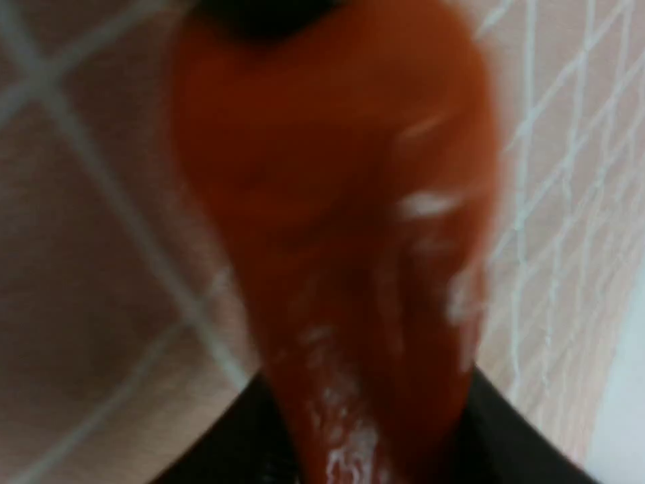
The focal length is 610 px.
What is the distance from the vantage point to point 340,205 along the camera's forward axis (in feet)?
0.268

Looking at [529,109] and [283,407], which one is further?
[529,109]

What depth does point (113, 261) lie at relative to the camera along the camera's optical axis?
0.092 m

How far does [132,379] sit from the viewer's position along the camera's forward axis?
0.105 metres

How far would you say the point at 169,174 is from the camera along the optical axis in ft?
0.307

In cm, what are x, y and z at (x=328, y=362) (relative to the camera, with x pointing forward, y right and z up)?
(8.4, 0.1, -1.7)

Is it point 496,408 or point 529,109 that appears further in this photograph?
point 529,109

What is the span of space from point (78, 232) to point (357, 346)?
0.042 m

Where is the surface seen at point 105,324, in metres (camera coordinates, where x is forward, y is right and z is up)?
(0.096, -0.033, -0.013)

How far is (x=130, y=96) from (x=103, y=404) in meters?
0.051

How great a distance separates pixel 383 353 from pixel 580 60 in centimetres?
17.4

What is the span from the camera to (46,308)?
0.087m

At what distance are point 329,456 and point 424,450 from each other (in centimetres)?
1.4

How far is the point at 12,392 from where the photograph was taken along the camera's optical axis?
0.288 ft

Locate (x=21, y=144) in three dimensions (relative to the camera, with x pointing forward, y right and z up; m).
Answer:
(0.075, -0.036, 0.012)

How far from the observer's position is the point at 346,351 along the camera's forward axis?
84mm

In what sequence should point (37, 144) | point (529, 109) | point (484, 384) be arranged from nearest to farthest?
point (37, 144) → point (484, 384) → point (529, 109)

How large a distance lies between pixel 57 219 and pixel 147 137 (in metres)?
0.017

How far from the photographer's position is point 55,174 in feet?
0.263

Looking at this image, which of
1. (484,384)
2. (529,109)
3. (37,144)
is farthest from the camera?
(529,109)

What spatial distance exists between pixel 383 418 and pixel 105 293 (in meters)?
0.045

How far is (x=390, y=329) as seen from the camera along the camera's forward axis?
83 mm

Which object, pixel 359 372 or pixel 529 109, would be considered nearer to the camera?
pixel 359 372
